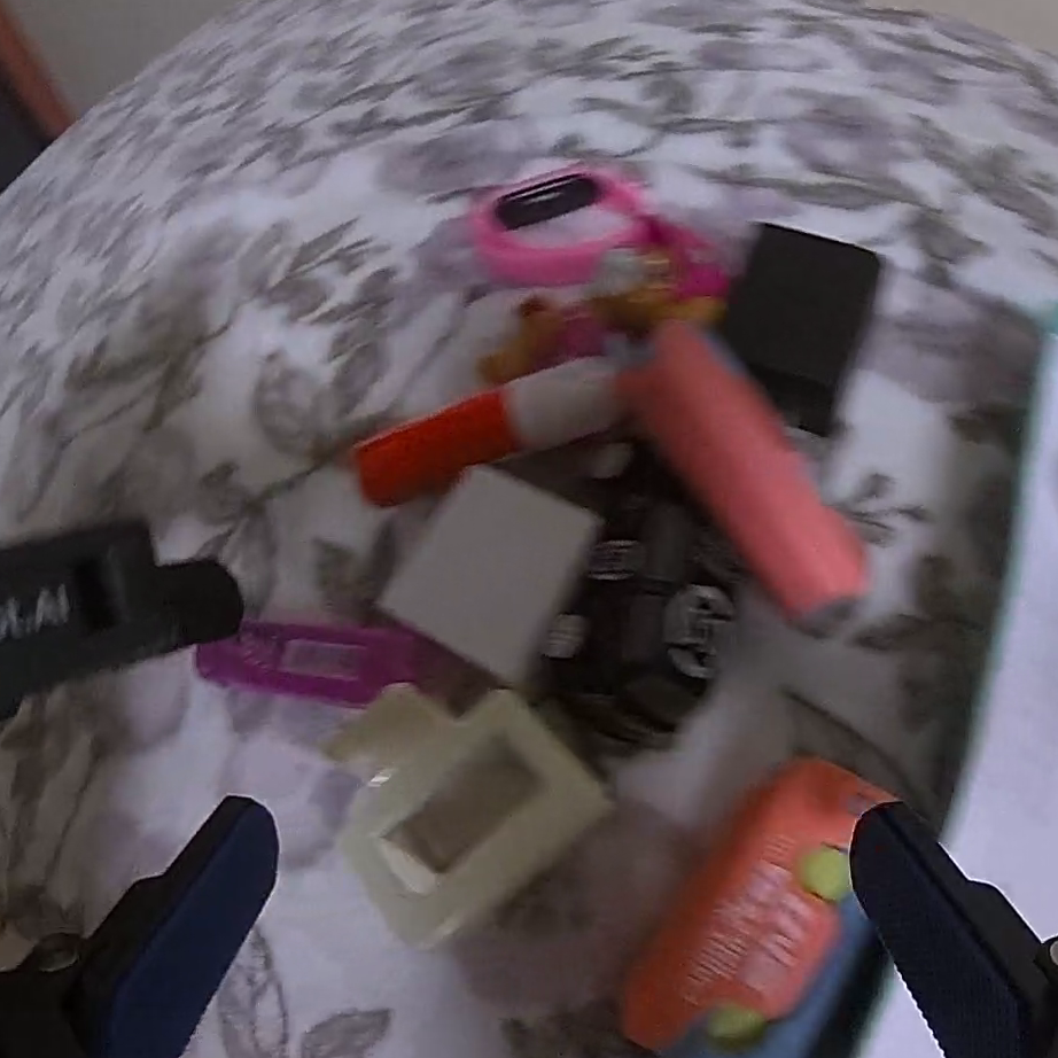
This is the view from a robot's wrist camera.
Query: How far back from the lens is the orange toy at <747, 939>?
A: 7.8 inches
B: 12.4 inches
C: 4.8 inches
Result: C
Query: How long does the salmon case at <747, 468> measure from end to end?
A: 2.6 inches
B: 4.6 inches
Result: A
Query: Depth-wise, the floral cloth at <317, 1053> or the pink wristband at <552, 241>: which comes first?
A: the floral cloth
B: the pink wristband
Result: A
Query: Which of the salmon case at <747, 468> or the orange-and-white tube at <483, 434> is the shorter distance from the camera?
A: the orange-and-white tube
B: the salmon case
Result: B
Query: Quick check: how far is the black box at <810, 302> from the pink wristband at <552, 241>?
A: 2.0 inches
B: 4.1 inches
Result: B
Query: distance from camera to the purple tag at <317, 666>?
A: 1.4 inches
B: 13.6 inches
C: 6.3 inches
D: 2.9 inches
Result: C
